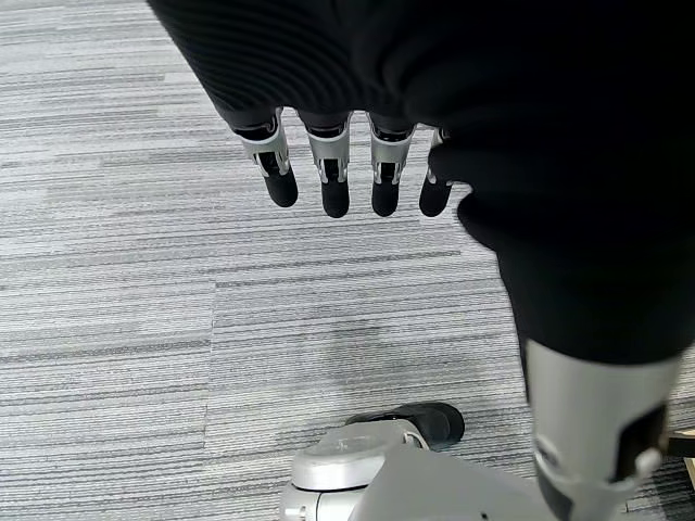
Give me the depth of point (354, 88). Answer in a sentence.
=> In camera coordinates, point (354, 88) has a depth of 77 mm.
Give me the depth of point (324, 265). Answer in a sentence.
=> In camera coordinates, point (324, 265) has a depth of 576 mm.
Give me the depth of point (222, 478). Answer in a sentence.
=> In camera coordinates, point (222, 478) has a depth of 467 mm.
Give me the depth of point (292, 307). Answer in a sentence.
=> In camera coordinates, point (292, 307) has a depth of 547 mm.
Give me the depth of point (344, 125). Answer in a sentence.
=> In camera coordinates, point (344, 125) has a depth of 146 mm.
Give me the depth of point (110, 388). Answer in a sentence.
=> In camera coordinates, point (110, 388) has a depth of 500 mm.
